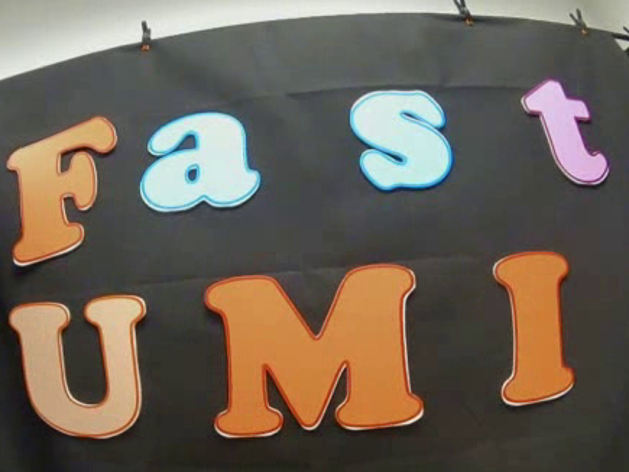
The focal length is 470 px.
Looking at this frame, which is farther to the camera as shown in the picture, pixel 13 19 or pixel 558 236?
pixel 13 19

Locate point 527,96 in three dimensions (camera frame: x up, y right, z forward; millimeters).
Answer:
(356, 485, 916)

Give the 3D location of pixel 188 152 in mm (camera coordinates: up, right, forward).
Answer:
(197, -248, 909)

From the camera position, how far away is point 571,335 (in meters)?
0.758

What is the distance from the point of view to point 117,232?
2.875 feet

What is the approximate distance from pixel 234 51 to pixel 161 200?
0.440 meters

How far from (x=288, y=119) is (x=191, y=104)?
0.712 ft

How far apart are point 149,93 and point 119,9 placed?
0.807m

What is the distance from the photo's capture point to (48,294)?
0.849m

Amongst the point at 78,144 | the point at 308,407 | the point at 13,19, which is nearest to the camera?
the point at 308,407

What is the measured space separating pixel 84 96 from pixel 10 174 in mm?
281

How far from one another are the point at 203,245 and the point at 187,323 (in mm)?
170

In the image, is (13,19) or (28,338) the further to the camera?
(13,19)

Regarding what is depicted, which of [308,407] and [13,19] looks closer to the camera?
[308,407]

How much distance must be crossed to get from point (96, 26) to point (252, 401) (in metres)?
1.505

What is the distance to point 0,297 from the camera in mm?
851

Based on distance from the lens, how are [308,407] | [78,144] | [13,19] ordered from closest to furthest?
[308,407] → [78,144] → [13,19]

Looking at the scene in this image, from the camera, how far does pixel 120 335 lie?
2.657ft

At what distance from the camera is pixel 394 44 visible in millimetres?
972

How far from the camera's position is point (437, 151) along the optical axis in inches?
34.48

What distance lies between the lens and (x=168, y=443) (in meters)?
0.758

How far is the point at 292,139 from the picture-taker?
905mm

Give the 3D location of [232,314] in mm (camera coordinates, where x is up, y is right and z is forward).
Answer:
(-160, -146, 810)
